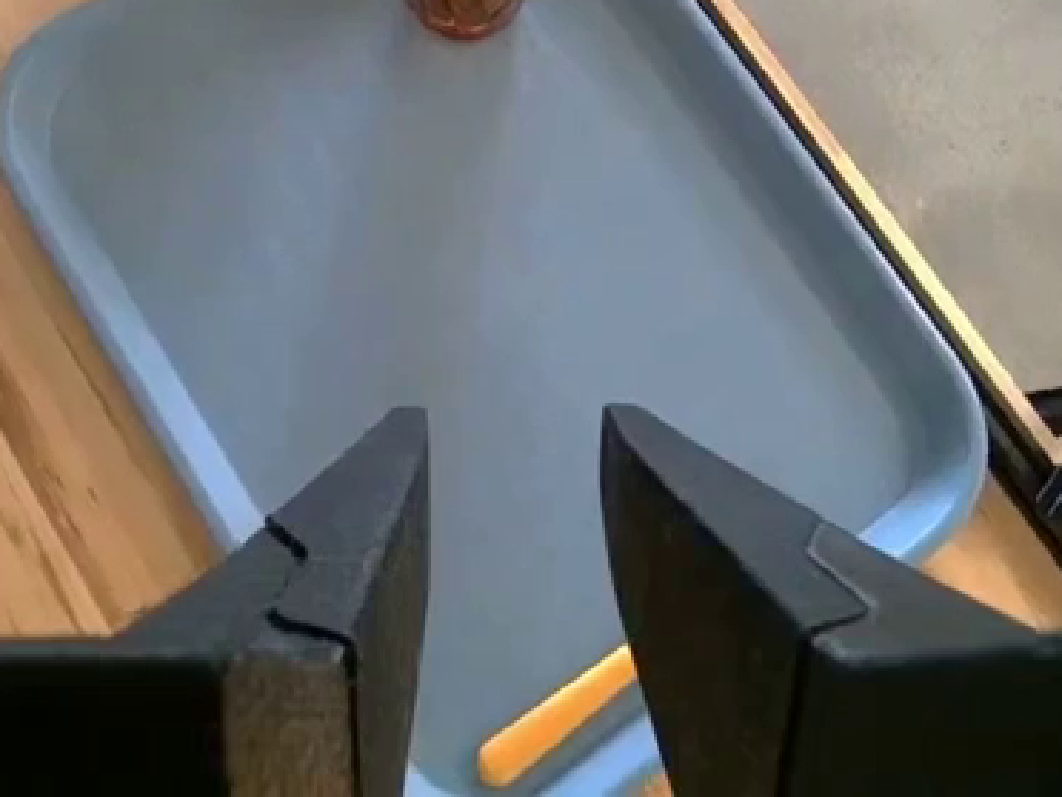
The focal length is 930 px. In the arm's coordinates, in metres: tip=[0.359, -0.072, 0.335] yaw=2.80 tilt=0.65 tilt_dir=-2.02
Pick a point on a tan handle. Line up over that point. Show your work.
Tan handle: pixel (563, 712)
Going straight down, the gripper lands at: (399, 527)
Error right in the picture: about 0.076 m
Error up in the picture: about -0.081 m
Picture right, in the arm's axes = (cos(yaw), sin(yaw)) = (cos(2.80), sin(2.80)) = (-0.942, 0.335)
Picture up, in the arm's axes = (-sin(yaw), cos(yaw)) = (-0.335, -0.942)
Move = error right * picture right + error up * picture up = 0.076 * (-0.942, 0.335) + (-0.081) * (-0.335, -0.942) = (-0.044, 0.102) m
New position = tip + move = (0.359, -0.072) + (-0.044, 0.102) = (0.315, 0.030) m
Length of the move = sqrt((-0.044)^2 + 0.102^2) = 0.111 m
Lined up already (within 0.02 m)? 0.111 >= 0.02, so no
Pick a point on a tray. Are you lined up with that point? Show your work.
Tray: pixel (506, 229)
Going straight down, the gripper lands at: (399, 527)
Error right in the picture: about 0.053 m
Error up in the picture: about 0.150 m
Picture right, in the arm's axes = (cos(yaw), sin(yaw)) = (cos(2.80), sin(2.80)) = (-0.942, 0.335)
Picture up, in the arm's axes = (-sin(yaw), cos(yaw)) = (-0.335, -0.942)
Move = error right * picture right + error up * picture up = 0.053 * (-0.942, 0.335) + 0.150 * (-0.335, -0.942) = (-0.100, -0.124) m
New position = tip + move = (0.359, -0.072) + (-0.100, -0.124) = (0.259, -0.196) m
Length of the move = sqrt((-0.100)^2 + (-0.124)^2) = 0.159 m
Lined up (within 0.02 m)? 0.159 >= 0.02, so no
